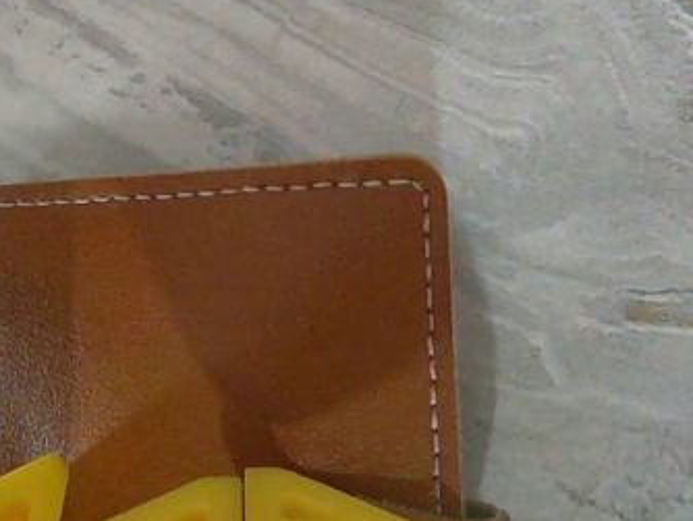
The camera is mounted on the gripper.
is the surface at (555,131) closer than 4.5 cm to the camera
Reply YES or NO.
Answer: NO
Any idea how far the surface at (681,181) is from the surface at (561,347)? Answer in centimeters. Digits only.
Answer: 2.6
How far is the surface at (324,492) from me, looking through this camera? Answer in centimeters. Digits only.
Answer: 8.7
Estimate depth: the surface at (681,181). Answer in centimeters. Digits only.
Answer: 10.8
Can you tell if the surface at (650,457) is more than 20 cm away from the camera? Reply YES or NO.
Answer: NO
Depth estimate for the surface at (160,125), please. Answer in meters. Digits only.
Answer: 0.122
